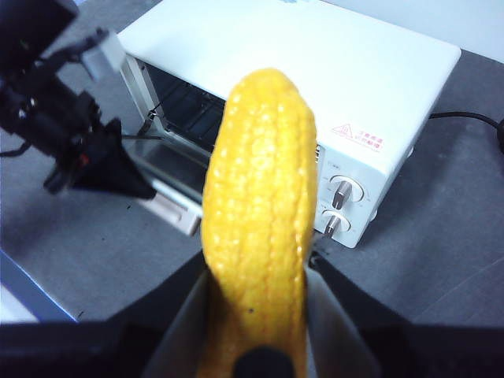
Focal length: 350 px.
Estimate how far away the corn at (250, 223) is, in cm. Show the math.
Actual span ≈ 3.4 cm
Opposite edges: (202, 221), (312, 227)
Span in pixels = √((312 - 202)² + (227 - 221)²) = 110 px
Depth = focal length × actual span / span in pixels = 350 × 3.4 / 110 = 10.8 cm
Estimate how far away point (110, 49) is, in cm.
34.9
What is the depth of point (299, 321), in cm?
10.8
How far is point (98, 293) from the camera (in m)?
0.476
